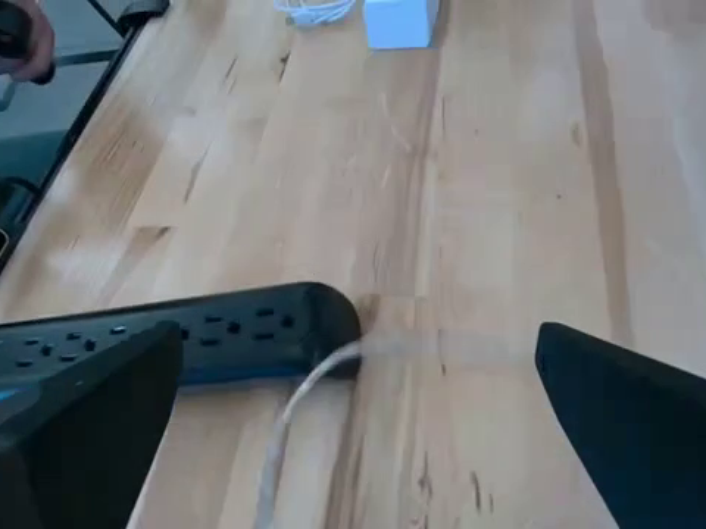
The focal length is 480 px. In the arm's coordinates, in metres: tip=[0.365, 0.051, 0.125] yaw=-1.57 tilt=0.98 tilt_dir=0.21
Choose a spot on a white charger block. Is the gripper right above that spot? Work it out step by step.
White charger block: pixel (406, 27)
Spot straight below the gripper: (425, 459)
Offset right in the picture ≈ 0.023 m (as if seen from straight overhead; perspective puts the point's pixel left of the landing spot)
Offset up in the picture ≈ 0.299 m
Picture right, in the arm's axes = (cos(yaw), sin(yaw)) = (cos(-1.57), sin(-1.57)) = (0.001, -1.000)
Picture up, in the arm's axes = (-sin(yaw), cos(yaw)) = (1.000, 0.001)
Move = offset right * picture right + offset up * picture up = 0.023 * (0.001, -1.000) + 0.299 * (1.000, 0.001) = (0.299, -0.023) m
Target = tip + move = (0.365, 0.051) + (0.299, -0.023) = (0.664, 0.028) m
Length of the move = sqrt(0.299^2 + (-0.023)^2) = 0.300 m
Lined up (within 0.02 m)? 0.300 >= 0.02, so no
